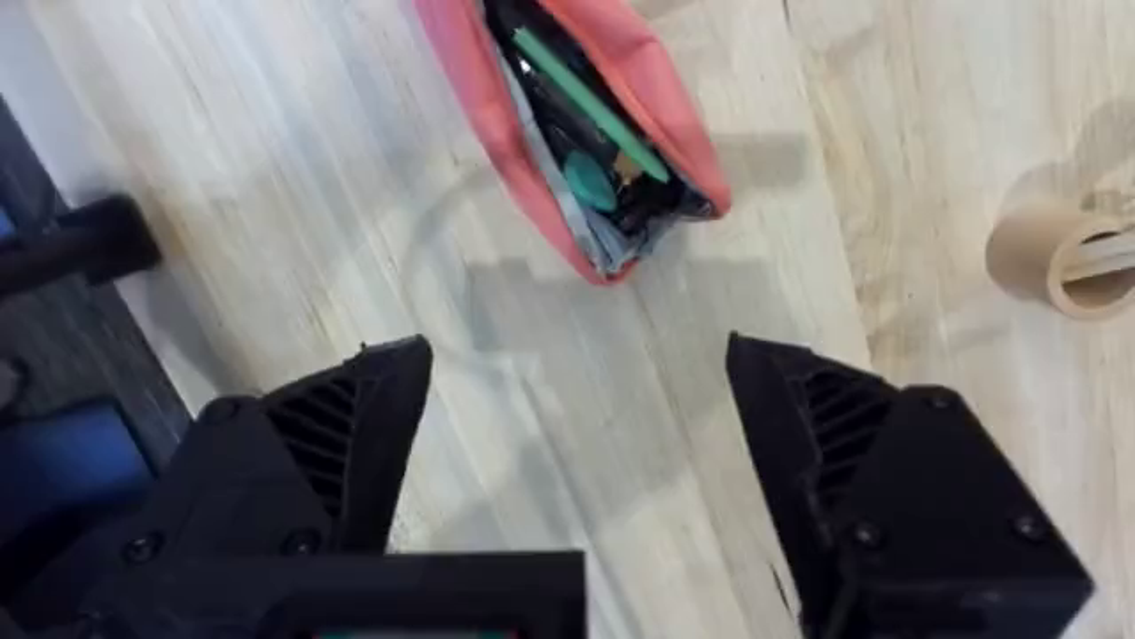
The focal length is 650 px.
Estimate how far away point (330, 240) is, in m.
0.409
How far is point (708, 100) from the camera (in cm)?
38.3
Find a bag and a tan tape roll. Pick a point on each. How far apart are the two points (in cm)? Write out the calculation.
Bag: pixel (561, 73), depth ≈ 34.6 cm
Tan tape roll: pixel (1038, 236), depth ≈ 37.0 cm
Offset in the image plane ≈ 28.5 cm
Depth offset = 37.0 − 34.6 = 2.4 cm
Total distance = √(offset in the image plane² + depth offset²) = √(28.5² + 2.4²) = 28.6 cm
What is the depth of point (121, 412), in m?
1.418
